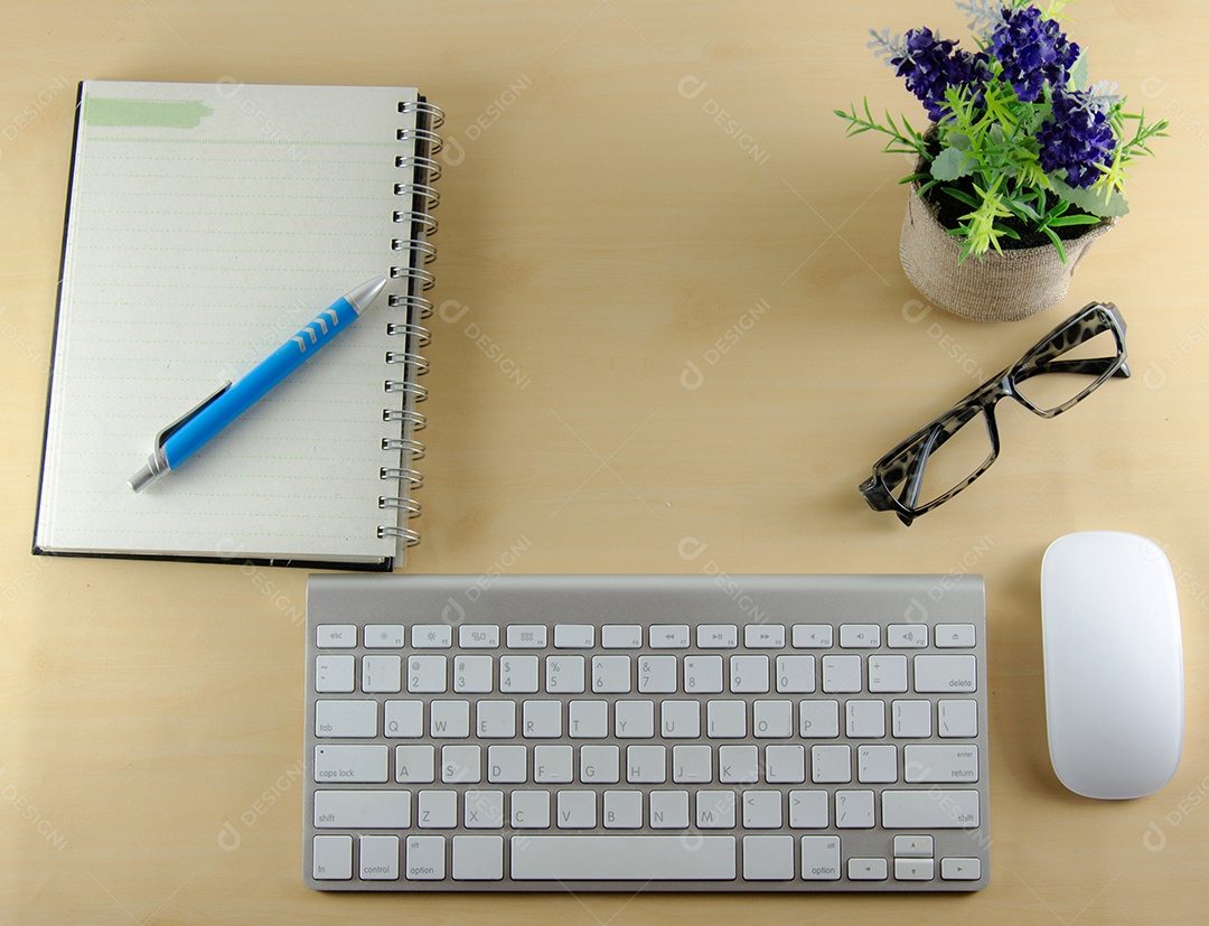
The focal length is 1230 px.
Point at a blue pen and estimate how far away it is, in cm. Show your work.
Pixel: (251, 385)
Edges: (132, 483), (383, 279)
Size in the image = sqrt((383 - 132)^2 + (483 - 279)^2) = 323 px
True size ≈ 13.6 cm
Depth = focal length * true size / size in the image = 1230 * 13.6 / 323 = 51.8 cm
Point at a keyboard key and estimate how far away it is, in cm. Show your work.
Pixel: (624, 859)
Edges: (511, 859), (736, 859)
Size in the image = 736 - 511 = 225 px
True size ≈ 9.3 cm
Depth = focal length * true size / size in the image = 1230 * 9.3 / 225 = 50.8 cm
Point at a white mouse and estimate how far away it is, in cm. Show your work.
Pixel: (1112, 664)
Edges: (1102, 531), (1121, 797)
Size in the image = sqrt((1121 - 1102)^2 + (797 - 531)^2) = 267 px
True size ≈ 11.0 cm
Depth = focal length * true size / size in the image = 1230 * 11.0 / 267 = 50.7 cm
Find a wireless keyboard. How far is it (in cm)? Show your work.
Pixel: (646, 733)
Edges: (307, 733), (984, 733)
Size in the image = 984 - 307 = 677 px
True size ≈ 28.3 cm
Depth = focal length * true size / size in the image = 1230 * 28.3 / 677 = 51.4 cm
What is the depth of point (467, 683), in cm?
51.7
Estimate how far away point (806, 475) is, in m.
0.539
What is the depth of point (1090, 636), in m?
0.508
